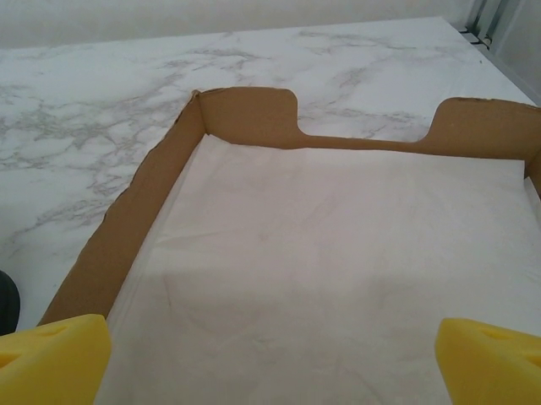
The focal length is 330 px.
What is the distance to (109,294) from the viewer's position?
141mm

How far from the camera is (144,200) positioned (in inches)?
6.42

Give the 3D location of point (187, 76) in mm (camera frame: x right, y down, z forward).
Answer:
(-80, -125, 320)

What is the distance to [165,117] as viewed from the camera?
0.277 m

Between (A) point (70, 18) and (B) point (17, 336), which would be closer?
(B) point (17, 336)

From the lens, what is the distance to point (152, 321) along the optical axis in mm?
141

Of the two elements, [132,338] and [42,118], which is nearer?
[132,338]

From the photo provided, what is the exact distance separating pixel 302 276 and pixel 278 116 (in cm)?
10.1

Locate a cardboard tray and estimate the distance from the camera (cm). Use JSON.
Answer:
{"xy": [127, 228], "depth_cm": 15.1}

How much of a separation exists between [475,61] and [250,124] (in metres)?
0.254

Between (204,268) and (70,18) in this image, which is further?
(70,18)

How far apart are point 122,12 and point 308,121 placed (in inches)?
10.94

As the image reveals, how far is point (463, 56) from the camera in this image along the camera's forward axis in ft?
1.065

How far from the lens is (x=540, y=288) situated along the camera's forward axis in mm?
146

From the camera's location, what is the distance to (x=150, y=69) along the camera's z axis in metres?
0.332

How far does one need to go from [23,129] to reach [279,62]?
0.771ft

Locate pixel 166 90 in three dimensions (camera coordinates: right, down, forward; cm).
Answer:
(-9.5, -10.5, 30.4)

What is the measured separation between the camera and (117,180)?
0.230 metres
